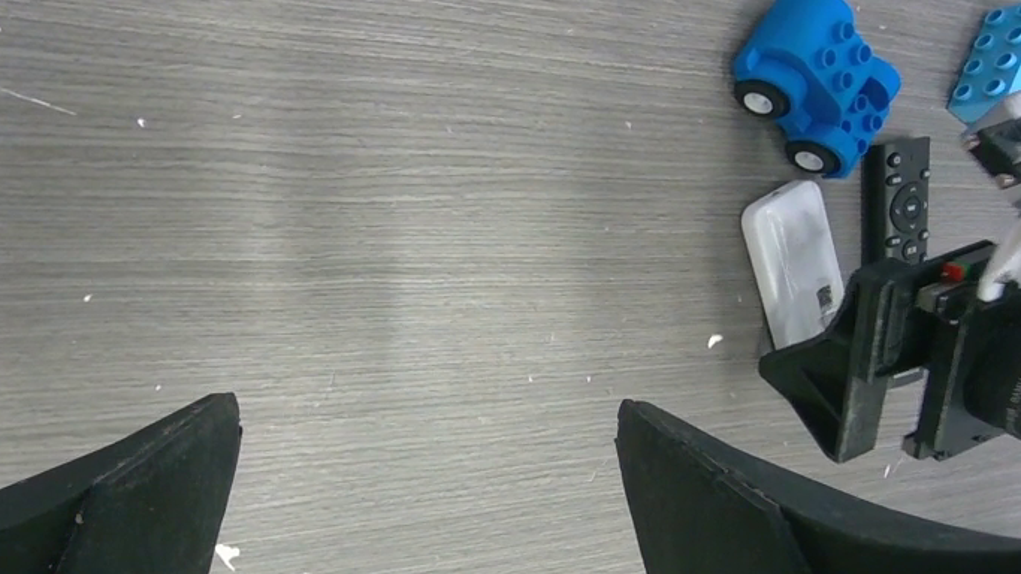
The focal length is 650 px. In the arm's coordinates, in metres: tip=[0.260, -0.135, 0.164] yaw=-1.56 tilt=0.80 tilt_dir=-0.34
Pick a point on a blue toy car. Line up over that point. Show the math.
Blue toy car: pixel (813, 81)
Going straight down, the gripper lands at: (315, 330)
Error right in the image ≈ 0.239 m
Error up in the image ≈ 0.119 m
Image right, in the arm's axes = (cos(yaw), sin(yaw)) = (cos(-1.56), sin(-1.56)) = (0.011, -1.000)
Image up, in the arm's axes = (-sin(yaw), cos(yaw)) = (1.000, 0.011)
Move = error right × image right + error up × image up = 0.239 × (0.011, -1.000) + 0.119 × (1.000, 0.011) = (0.122, -0.238) m
New position = tip + move = (0.260, -0.135) + (0.122, -0.238) = (0.382, -0.373) m
Length of the move = √(0.122² + (-0.238)²) = 0.267 m
Lined up to begin with (within 0.02 m)? 0.267 ≥ 0.02, so no
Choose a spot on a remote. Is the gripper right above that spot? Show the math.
Remote: pixel (897, 157)
Going straight down, the gripper lands at: (315, 330)
Error right in the image ≈ 0.332 m
Error up in the image ≈ 0.090 m
Image right, in the arm's axes = (cos(yaw), sin(yaw)) = (cos(-1.56), sin(-1.56)) = (0.011, -1.000)
Image up, in the arm's axes = (-sin(yaw), cos(yaw)) = (1.000, 0.011)
Move = error right × image right + error up × image up = 0.332 × (0.011, -1.000) + 0.090 × (1.000, 0.011) = (0.094, -0.331) m
New position = tip + move = (0.260, -0.135) + (0.094, -0.331) = (0.354, -0.466) m
Length of the move = √(0.094² + (-0.331)²) = 0.344 m
Lined up (within 0.02 m)? 0.344 ≥ 0.02, so no
